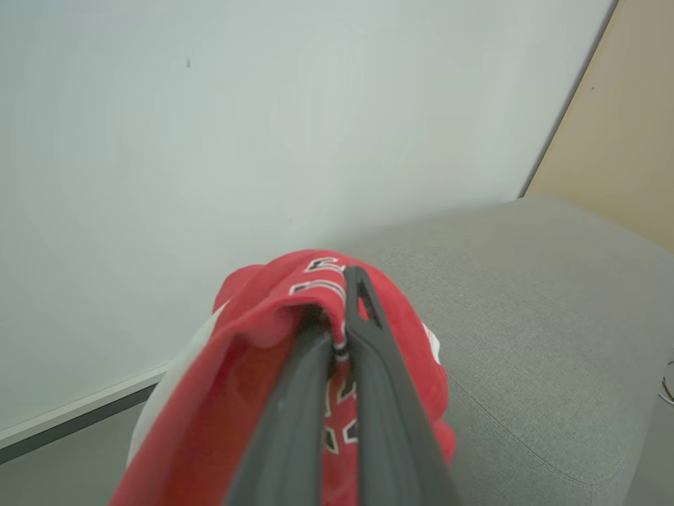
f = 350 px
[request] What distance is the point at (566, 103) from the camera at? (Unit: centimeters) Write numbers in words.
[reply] one hundred twenty-one centimetres
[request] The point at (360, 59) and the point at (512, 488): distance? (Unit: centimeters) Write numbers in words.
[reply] sixty-three centimetres
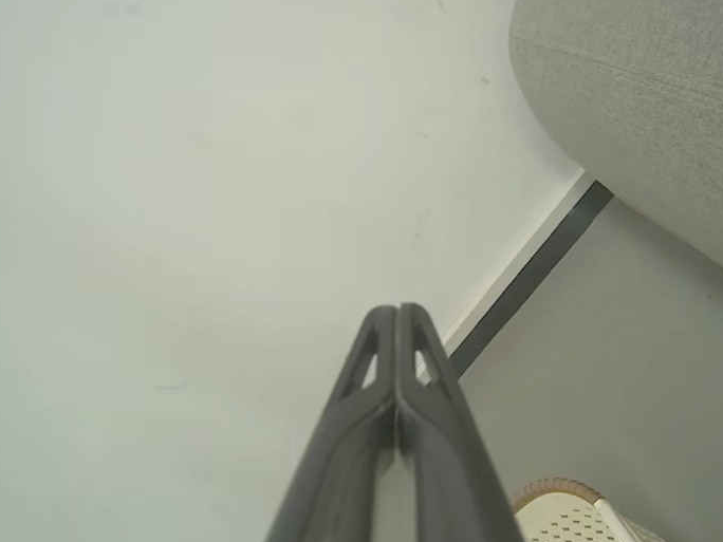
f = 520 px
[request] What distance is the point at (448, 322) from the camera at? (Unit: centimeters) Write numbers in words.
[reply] seventy-two centimetres
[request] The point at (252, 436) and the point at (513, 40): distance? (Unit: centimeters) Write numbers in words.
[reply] sixty-three centimetres
